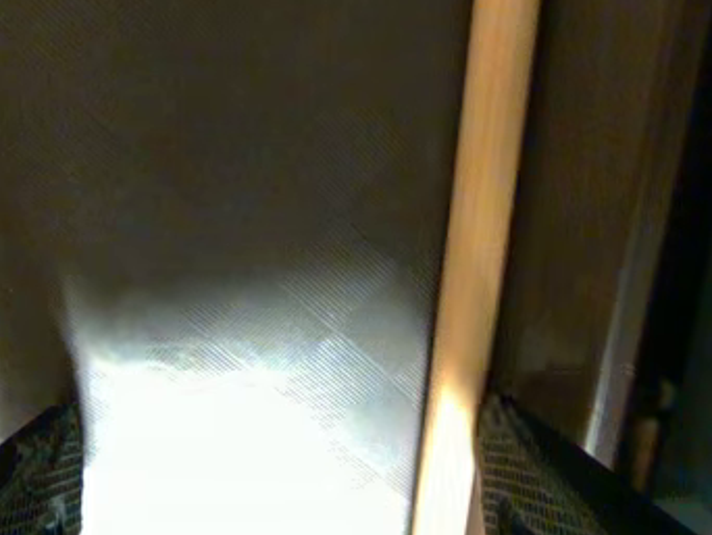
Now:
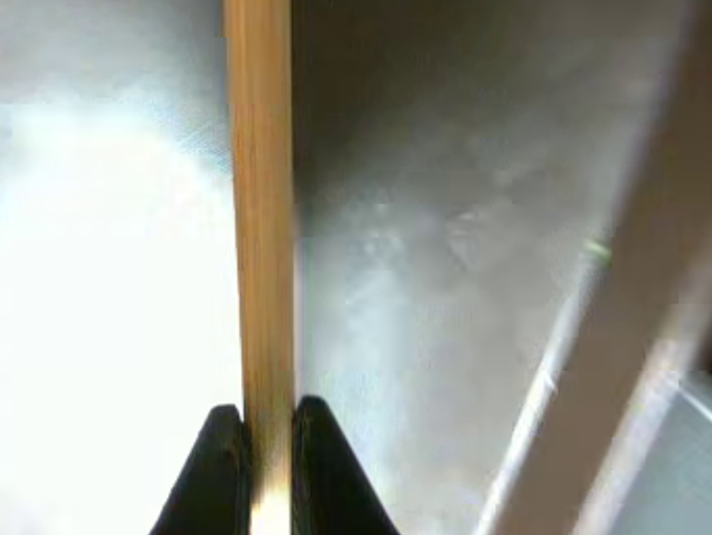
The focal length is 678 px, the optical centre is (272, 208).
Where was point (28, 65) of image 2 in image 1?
out of view
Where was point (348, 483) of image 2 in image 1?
on the gripper
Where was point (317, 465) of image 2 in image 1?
on the gripper
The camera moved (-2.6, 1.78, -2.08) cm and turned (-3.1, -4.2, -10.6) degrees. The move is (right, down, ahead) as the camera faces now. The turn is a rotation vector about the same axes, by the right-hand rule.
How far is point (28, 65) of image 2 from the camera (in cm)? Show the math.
In image 1: out of view, so can't triangulate
Depth: about 10.9 cm
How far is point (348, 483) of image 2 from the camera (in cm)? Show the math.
In image 1: it moves with the camera, so can't triangulate
Depth: about 7.4 cm
